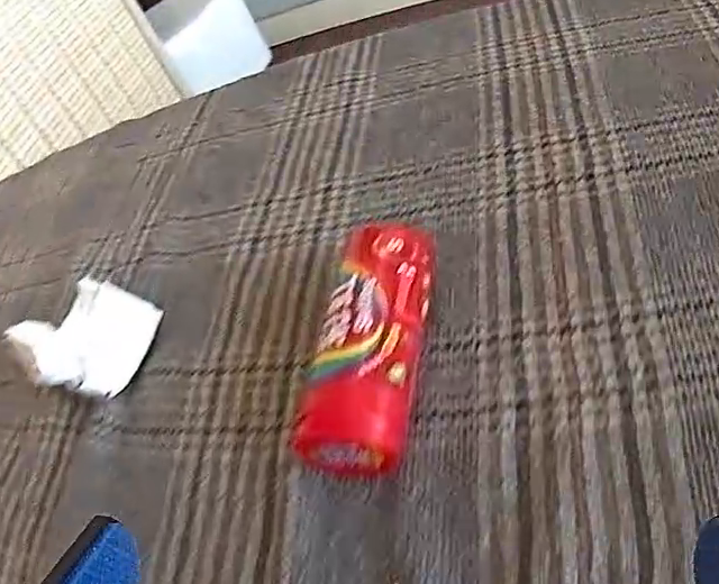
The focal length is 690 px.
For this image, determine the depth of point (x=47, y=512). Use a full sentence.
In this image, the depth of point (x=47, y=512) is roughly 26.2 cm.
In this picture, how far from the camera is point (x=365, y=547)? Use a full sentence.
The z-distance from the camera to point (x=365, y=547) is 19.9 cm.
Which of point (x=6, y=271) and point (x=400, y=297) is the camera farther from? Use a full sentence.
Seen from the camera, of point (x=6, y=271) and point (x=400, y=297) the further one is point (x=6, y=271).
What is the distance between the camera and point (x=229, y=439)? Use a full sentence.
Judging by eye, point (x=229, y=439) is 24.9 cm from the camera.
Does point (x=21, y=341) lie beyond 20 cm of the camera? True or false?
True.
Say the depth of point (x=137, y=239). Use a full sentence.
From where the picture was taken, point (x=137, y=239) is about 37.4 cm away.
